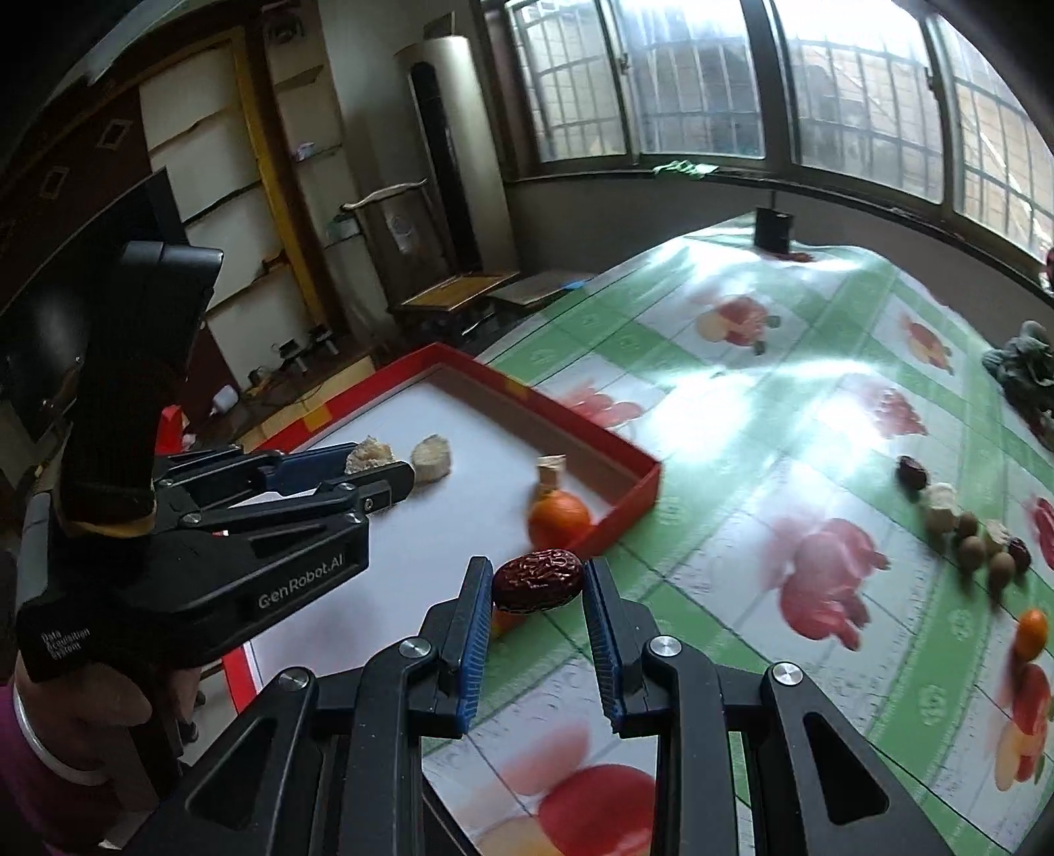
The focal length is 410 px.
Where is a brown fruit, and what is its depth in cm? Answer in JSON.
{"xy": [539, 581], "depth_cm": 11.2}
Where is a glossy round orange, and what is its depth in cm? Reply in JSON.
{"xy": [558, 518], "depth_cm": 19.8}
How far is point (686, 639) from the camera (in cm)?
17.3
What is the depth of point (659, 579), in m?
0.202
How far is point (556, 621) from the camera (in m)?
0.195
